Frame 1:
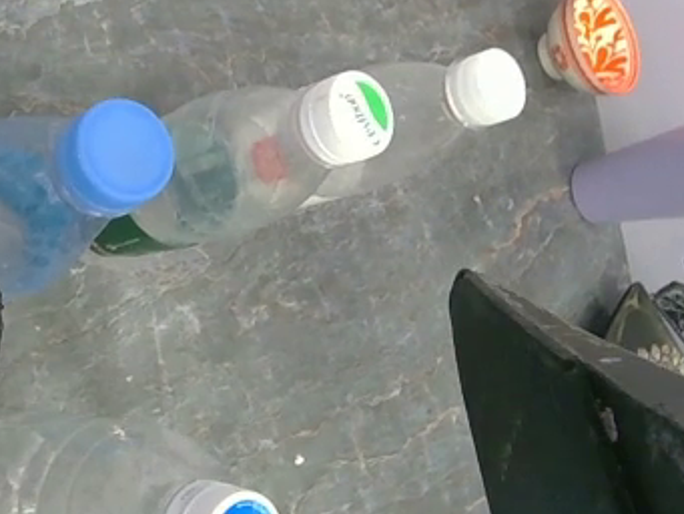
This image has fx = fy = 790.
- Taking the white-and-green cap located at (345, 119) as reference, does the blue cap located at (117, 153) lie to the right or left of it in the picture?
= left
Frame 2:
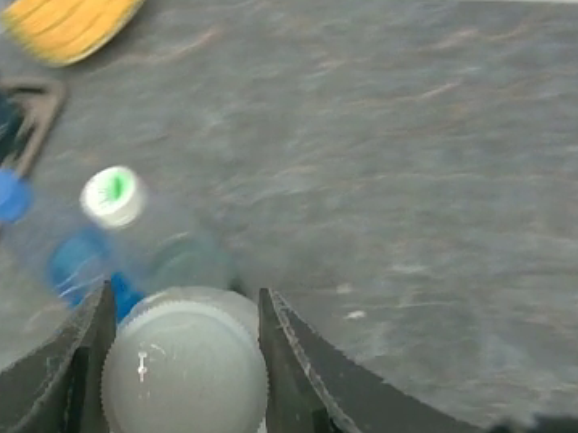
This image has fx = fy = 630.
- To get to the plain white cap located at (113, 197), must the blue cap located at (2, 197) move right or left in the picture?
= right
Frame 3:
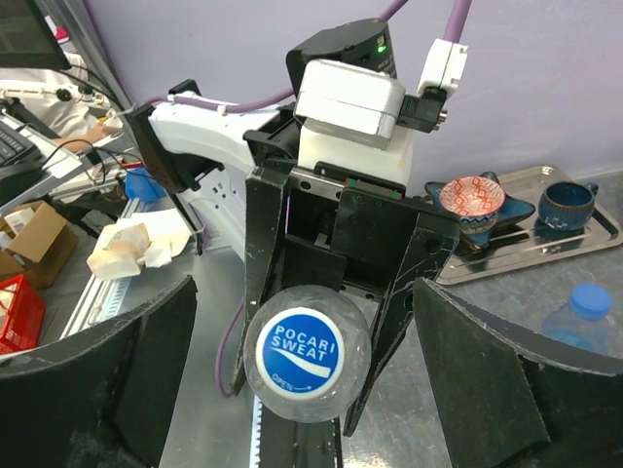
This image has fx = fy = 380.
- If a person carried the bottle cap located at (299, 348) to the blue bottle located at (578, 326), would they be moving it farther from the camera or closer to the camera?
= farther
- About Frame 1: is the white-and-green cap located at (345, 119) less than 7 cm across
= yep
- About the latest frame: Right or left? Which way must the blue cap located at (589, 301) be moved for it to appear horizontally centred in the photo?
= left
